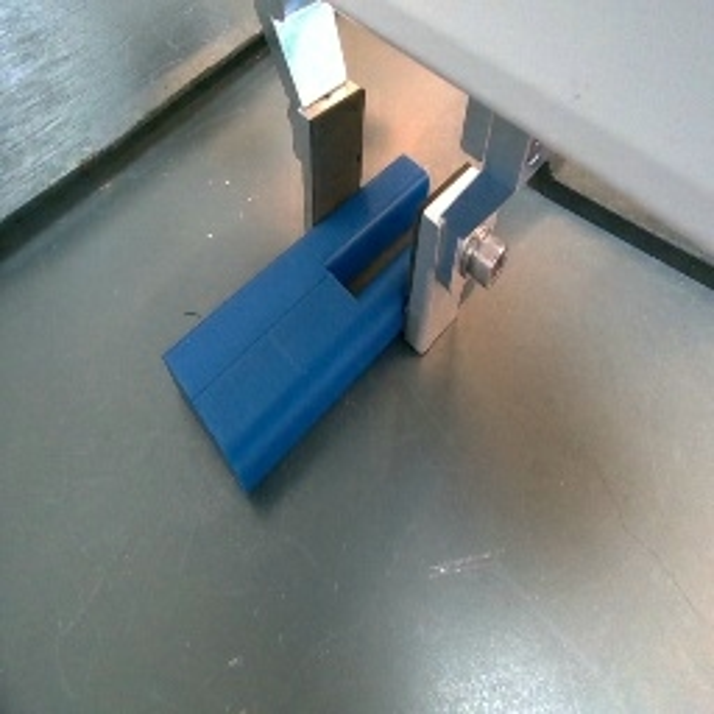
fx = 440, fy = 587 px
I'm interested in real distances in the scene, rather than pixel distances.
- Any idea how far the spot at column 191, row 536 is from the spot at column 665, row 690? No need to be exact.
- 5 inches.
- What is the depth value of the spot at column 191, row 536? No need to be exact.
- 5 inches.
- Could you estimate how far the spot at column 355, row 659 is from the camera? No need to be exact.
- 4 inches.
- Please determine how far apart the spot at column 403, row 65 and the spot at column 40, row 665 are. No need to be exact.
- 9 inches.
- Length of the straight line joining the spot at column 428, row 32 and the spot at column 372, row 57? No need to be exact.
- 6 inches.
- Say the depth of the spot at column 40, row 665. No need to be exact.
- 4 inches.
